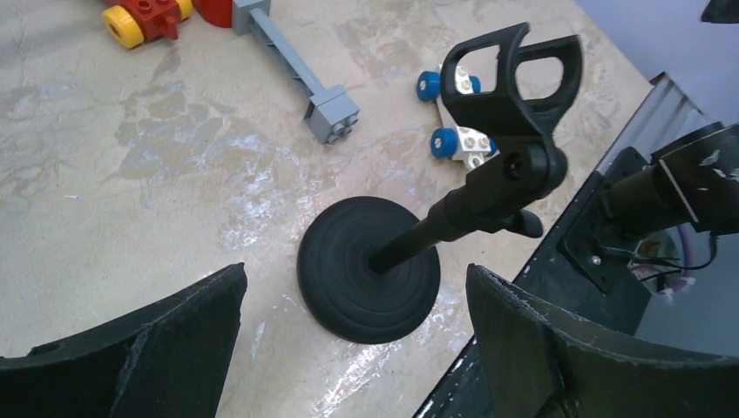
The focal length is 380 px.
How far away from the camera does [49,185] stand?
240 millimetres

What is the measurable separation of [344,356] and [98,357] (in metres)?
0.217

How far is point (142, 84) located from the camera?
284 millimetres

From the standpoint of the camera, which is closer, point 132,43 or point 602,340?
point 602,340

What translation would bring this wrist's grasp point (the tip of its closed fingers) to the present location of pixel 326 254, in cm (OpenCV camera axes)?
(-2.8, 0.7, 12.8)

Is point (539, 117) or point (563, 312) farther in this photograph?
point (539, 117)

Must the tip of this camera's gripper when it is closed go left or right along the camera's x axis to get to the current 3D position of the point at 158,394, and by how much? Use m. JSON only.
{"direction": "left", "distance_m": 0.043}

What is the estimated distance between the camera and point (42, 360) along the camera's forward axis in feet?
0.204

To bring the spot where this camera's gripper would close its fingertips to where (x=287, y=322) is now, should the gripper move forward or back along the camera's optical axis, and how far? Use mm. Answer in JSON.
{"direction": "forward", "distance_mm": 115}

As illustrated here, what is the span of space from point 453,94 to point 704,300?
0.448 metres

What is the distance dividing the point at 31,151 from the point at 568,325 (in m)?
0.320

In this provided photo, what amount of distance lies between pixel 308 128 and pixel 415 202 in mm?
113

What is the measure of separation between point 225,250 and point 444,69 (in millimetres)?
192

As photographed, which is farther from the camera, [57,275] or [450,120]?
[450,120]

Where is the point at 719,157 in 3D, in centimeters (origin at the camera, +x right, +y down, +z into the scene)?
(27.3, -4.4, 29.3)

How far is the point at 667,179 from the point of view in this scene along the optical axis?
33.4 centimetres

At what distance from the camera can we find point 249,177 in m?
0.289

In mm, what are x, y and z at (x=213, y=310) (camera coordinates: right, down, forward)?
(-51, 31, 116)

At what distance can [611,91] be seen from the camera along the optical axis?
0.502 m

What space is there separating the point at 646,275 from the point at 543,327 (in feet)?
1.306

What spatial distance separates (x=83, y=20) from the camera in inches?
11.19

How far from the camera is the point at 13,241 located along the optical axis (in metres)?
0.224

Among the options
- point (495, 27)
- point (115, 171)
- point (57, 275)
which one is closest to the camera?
point (57, 275)

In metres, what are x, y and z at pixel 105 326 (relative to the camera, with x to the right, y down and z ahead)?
(-0.063, 0.027, 0.087)

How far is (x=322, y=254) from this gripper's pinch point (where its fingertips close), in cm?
13.1

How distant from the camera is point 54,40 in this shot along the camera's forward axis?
0.892 ft

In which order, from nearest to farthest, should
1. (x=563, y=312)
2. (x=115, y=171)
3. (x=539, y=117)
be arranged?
(x=563, y=312), (x=539, y=117), (x=115, y=171)
